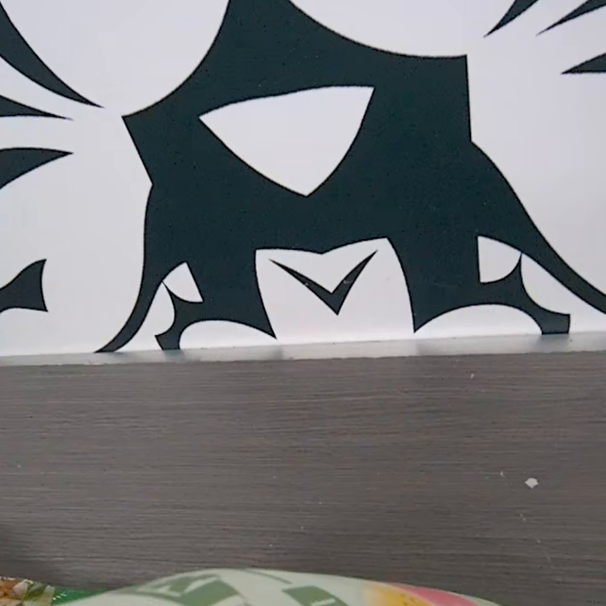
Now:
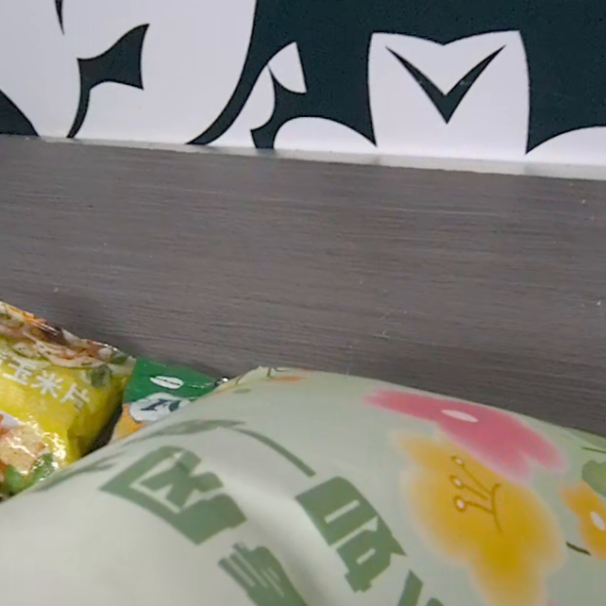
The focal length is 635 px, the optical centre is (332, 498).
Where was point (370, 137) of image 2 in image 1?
[269, 332]
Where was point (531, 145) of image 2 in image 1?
[418, 325]
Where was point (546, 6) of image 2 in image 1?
[407, 217]
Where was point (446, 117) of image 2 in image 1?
[336, 310]
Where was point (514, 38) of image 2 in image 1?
[384, 243]
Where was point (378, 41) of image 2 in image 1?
[262, 255]
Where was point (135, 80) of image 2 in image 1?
[39, 305]
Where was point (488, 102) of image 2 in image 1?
[371, 294]
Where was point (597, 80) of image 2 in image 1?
[465, 270]
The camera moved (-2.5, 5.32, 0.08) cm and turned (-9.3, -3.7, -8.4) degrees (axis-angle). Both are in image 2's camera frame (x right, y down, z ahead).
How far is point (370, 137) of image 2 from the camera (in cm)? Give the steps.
Same point in image 1: (269, 332)
Lens distortion: small, but non-square pixels can throw off triangulation
Estimated depth ≈ 52.6 cm
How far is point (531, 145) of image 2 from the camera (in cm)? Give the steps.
Same point in image 1: (418, 325)
Lens distortion: small, but non-square pixels can throw off triangulation
Estimated depth ≈ 48.0 cm
